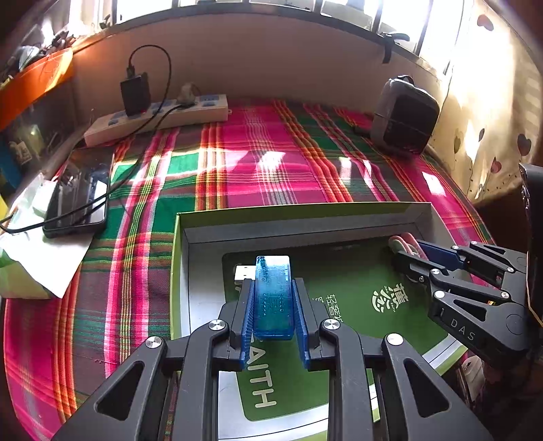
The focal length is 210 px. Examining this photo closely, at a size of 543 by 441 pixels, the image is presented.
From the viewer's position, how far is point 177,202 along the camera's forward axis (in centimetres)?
17.5

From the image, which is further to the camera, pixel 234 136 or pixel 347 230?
pixel 234 136

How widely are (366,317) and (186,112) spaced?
335mm

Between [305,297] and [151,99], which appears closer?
[305,297]

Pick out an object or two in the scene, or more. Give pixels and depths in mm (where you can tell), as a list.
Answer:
- shallow box [305,212]: 150 mm
- power strip [192,117]: 267 mm
- translucent blue USB stick [273,295]: 117 mm
- phone [80,197]

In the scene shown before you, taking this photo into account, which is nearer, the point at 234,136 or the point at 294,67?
the point at 234,136

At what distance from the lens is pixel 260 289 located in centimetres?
11.8

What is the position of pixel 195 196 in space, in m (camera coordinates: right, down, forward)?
(-0.070, -0.031, 0.183)

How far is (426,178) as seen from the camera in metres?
0.285

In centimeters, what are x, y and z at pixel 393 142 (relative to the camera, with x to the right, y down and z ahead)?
(20.6, -14.8, 28.4)

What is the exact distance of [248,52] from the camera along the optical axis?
29.4 centimetres

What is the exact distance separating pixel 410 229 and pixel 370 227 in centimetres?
6.4

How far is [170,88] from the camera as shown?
1.045 ft

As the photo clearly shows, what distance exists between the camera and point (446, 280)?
4.08 inches

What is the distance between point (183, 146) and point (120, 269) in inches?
6.84

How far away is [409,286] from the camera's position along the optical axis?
0.154 metres

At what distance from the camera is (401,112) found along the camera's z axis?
0.797ft

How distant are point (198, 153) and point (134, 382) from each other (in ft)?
0.773
